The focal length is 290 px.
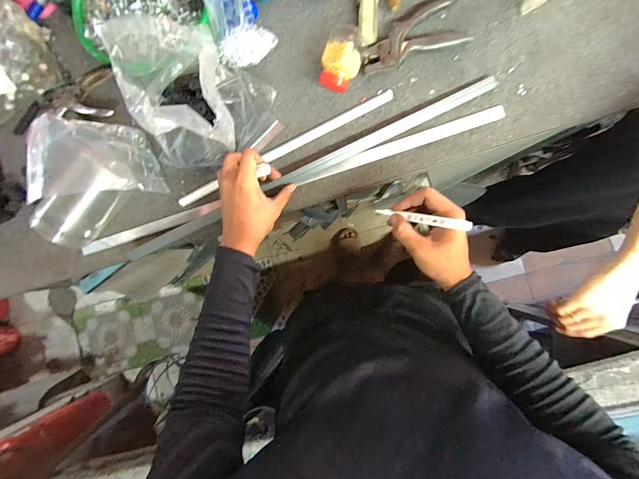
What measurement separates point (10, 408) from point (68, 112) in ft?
7.367

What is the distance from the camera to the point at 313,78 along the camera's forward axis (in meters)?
0.503

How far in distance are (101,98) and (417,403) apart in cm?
71.9

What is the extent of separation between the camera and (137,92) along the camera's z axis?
13.42 inches

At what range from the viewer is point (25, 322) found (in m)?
1.962

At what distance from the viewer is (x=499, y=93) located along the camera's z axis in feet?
1.548

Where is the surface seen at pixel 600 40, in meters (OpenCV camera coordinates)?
(0.451, -0.320, 0.472)

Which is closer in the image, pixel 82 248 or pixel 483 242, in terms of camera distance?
pixel 82 248

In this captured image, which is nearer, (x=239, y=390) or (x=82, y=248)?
(x=239, y=390)

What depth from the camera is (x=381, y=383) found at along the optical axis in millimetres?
292

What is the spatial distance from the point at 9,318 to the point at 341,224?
7.708ft

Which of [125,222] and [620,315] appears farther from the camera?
[125,222]

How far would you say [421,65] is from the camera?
1.593 ft

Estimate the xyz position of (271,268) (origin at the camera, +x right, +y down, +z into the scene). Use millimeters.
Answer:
(-280, 169, 1646)

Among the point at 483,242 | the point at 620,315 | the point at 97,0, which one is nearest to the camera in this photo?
the point at 620,315

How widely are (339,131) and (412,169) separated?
0.140 metres

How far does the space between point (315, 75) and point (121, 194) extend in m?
0.400

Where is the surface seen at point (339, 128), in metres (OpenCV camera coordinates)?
(0.034, -0.191, 0.495)

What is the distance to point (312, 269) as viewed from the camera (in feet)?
5.372

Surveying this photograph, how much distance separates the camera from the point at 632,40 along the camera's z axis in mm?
471

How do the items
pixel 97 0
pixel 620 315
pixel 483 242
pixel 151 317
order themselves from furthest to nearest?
pixel 151 317, pixel 483 242, pixel 97 0, pixel 620 315

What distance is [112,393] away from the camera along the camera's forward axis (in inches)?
65.72

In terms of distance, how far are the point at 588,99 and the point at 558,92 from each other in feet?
0.149
